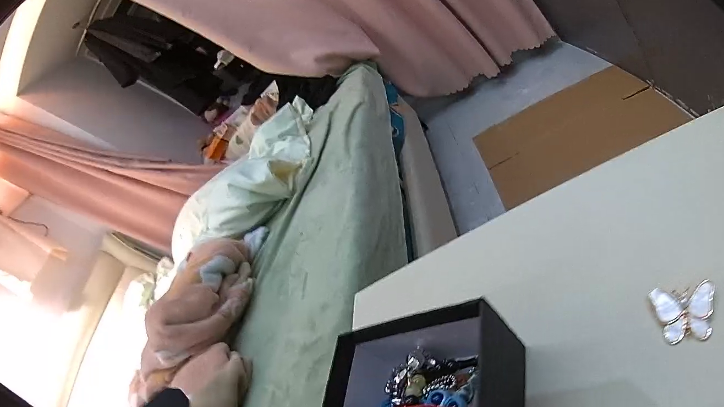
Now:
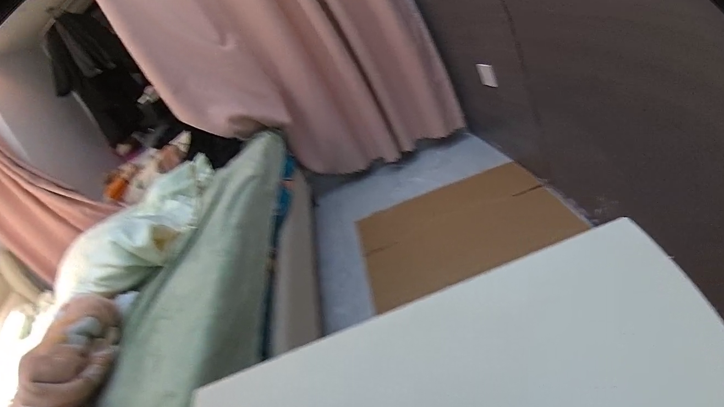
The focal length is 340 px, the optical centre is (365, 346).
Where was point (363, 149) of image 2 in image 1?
[462, 68]
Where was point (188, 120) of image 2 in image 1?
[273, 69]
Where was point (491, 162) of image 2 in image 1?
[593, 67]
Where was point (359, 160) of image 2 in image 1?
[460, 79]
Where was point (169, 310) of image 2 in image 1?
[306, 232]
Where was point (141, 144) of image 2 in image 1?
[228, 107]
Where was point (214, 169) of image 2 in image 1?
[313, 108]
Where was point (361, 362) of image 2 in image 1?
[543, 232]
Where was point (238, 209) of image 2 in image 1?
[356, 132]
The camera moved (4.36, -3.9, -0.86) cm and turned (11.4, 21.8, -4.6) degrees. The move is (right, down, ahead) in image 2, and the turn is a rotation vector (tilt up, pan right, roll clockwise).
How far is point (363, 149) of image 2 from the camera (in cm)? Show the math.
In image 1: (462, 68)
Lens distortion: too large to triangulate
Depth ≈ 134.4 cm
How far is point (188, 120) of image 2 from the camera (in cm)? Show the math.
In image 1: (273, 69)
Lens distortion: too large to triangulate
Depth ≈ 94.5 cm
